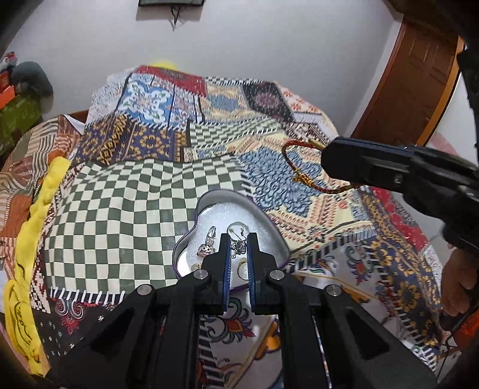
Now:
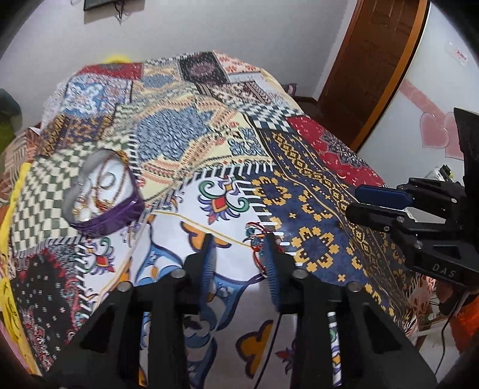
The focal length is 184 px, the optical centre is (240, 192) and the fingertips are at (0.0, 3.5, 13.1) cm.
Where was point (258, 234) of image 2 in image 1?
[382, 290]
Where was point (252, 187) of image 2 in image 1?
[372, 251]
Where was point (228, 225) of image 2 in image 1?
[367, 284]
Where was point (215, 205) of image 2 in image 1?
[359, 268]
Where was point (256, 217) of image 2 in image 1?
[379, 277]
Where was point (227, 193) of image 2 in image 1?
[361, 257]
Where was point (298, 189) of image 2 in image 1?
[392, 251]
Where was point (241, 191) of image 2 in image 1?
[367, 255]
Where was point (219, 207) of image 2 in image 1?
[361, 271]
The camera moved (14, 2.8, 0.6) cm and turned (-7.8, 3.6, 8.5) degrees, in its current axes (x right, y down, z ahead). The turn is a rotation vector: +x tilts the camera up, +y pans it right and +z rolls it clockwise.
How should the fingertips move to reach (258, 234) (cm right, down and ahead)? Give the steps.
Same point in image 1: (382, 290)
Lens distortion: too large to triangulate
Depth by eye ≈ 14.6 cm
Right of the camera = (x − centre x) × depth ÷ focal length = (258 − 240) × 14.6 ÷ 184 = 1.4 cm
Down from the camera = (y − centre y) × depth ÷ focal length = (234 − 192) × 14.6 ÷ 184 = 3.3 cm
Offset = (right, down, depth) − fingertips = (1.4, 3.3, 14.6) − (0.0, 3.5, 13.1) = (1.4, -0.2, 1.5) cm
Is that point where the fingertips would close? maybe
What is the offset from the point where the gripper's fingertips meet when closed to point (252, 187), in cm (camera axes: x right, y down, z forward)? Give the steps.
Same point in image 1: (372, 251)
Lens distortion: too large to triangulate
Depth by eye ≈ 17.7 cm
Right of the camera = (x − centre x) × depth ÷ focal length = (252 − 240) × 17.7 ÷ 184 = 1.2 cm
Down from the camera = (y − centre y) × depth ÷ focal length = (187 − 192) × 17.7 ÷ 184 = -0.5 cm
Offset = (right, down, depth) − fingertips = (1.2, -0.5, 17.7) − (0.0, 3.5, 13.1) = (1.2, -4.0, 4.6) cm
Is that point where the fingertips would close? no
